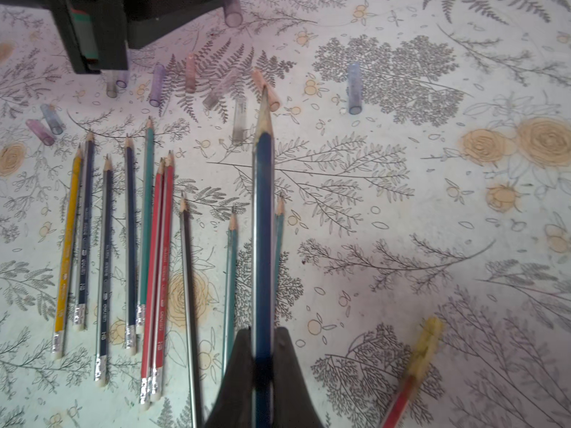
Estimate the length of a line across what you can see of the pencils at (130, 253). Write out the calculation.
True size ≈ 18.1 cm
Opposite edges: (130, 353), (131, 139)
Size in the image = √((131 − 130)² + (353 − 139)²) = 214 px
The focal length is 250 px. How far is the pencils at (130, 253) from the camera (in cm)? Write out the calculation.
Depth = focal length × true size ÷ size in the image = 250 × 18.1 ÷ 214 = 21.1 cm
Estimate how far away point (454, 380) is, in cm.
14.6
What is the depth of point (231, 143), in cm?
22.6
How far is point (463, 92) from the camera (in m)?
0.20
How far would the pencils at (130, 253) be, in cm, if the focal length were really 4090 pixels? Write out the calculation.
Depth = focal length × true size ÷ size in the image = 4090 × 18.1 ÷ 214 = 345.9 cm
